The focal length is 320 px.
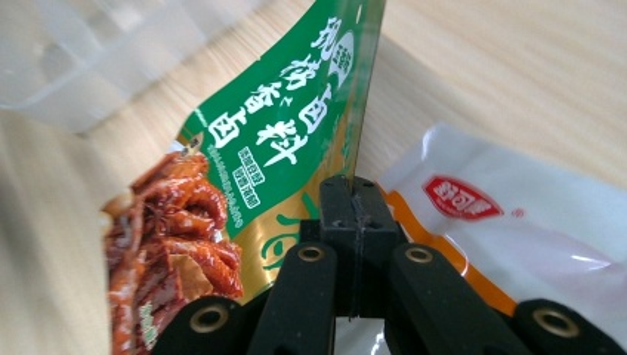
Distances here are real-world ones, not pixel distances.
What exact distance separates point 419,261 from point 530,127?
0.17m

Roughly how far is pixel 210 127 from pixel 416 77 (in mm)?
141

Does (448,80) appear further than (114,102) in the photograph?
No

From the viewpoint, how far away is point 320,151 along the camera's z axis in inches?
5.82

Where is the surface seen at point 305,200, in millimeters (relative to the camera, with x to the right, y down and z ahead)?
(-3, 10, 142)

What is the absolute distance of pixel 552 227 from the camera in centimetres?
13.2

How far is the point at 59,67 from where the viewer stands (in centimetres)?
29.3

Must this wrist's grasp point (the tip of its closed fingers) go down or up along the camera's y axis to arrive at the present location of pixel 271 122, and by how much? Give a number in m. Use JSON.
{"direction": "up", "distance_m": 0.036}

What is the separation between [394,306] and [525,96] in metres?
0.19

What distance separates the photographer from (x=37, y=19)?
11.27 inches

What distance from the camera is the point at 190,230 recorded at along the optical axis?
173 millimetres

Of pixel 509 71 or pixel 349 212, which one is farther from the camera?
pixel 509 71

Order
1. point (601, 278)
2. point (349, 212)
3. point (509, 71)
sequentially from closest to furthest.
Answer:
point (349, 212) < point (601, 278) < point (509, 71)

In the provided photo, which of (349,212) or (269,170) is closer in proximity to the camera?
(349,212)

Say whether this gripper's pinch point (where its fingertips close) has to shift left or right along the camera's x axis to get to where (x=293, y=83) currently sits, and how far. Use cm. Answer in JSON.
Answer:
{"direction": "left", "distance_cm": 1.9}

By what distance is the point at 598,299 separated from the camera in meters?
0.10

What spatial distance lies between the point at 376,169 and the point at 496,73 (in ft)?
0.34

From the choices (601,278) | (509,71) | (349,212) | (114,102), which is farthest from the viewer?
(114,102)

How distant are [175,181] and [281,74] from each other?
0.09 m

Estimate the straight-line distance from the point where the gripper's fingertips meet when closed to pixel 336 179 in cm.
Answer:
0.8

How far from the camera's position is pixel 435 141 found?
20.1cm

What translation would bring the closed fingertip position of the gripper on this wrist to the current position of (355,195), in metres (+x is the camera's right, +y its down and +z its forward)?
(0.003, -0.001, -0.020)

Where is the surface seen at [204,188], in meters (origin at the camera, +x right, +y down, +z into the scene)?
(-0.061, 0.006, 0.180)

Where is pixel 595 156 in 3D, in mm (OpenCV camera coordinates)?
(159, -12, 180)

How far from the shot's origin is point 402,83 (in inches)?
8.69

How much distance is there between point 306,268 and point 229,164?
0.404 feet

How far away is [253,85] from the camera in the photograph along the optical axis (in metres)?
0.19
